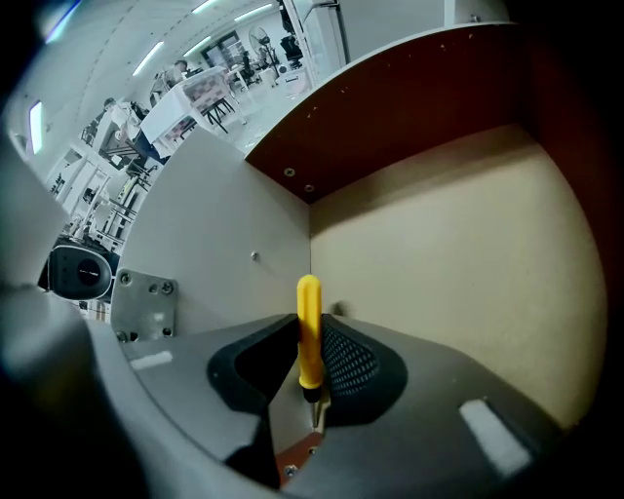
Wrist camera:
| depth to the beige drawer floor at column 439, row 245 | 8.8 cm |
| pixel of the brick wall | Brick wall not visible |
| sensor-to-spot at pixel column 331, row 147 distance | 11.5 cm |
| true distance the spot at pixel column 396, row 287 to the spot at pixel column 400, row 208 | 6.6 cm |
